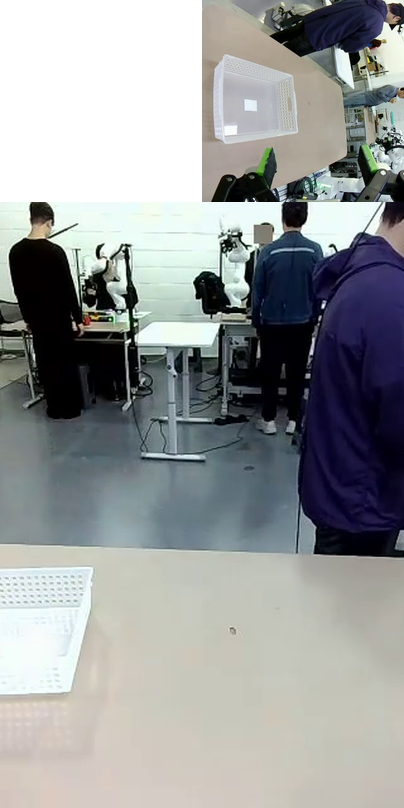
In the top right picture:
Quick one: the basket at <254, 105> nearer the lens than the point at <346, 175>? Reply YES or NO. YES
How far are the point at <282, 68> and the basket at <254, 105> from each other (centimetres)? Around 22.5 cm
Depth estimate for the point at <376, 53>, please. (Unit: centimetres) Around 383.1 cm
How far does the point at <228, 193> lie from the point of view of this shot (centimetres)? Around 7.7 cm
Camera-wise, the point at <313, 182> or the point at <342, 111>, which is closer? The point at <313, 182>
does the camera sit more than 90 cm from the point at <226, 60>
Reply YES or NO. NO
